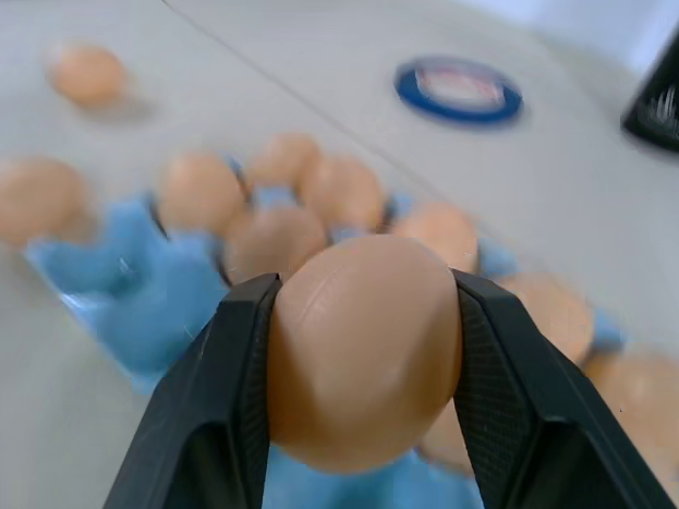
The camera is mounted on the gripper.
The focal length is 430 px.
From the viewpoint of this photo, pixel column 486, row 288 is eight centimetres away.
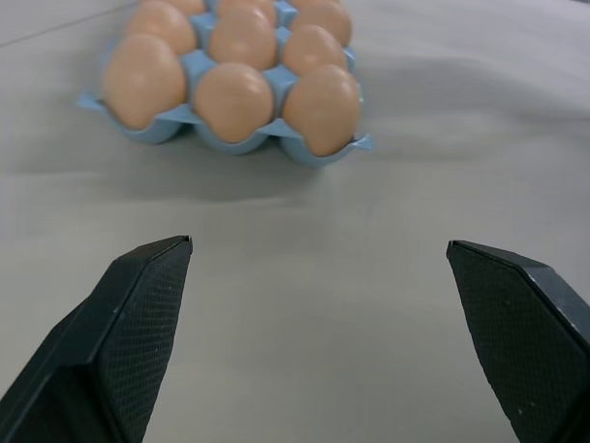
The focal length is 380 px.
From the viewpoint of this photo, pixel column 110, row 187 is eighteen centimetres away.
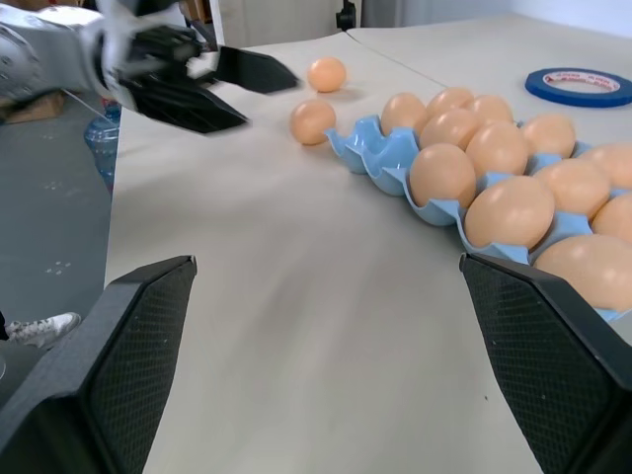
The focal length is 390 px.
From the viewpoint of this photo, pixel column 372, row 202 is thirty-one centimetres away.
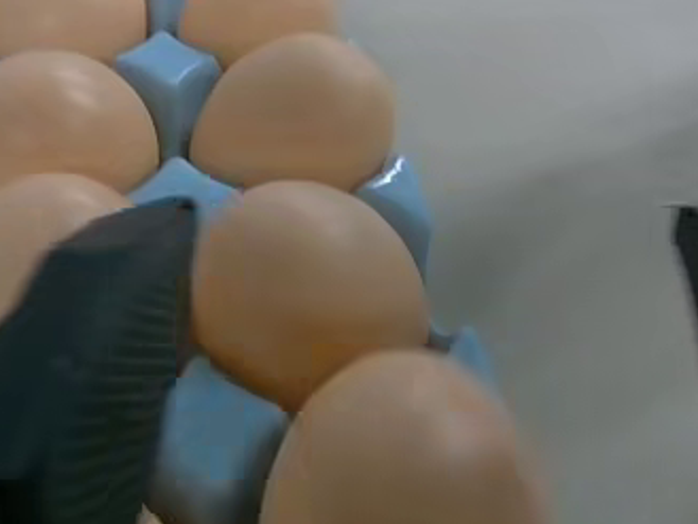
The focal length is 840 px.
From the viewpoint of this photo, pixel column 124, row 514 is eight centimetres away.
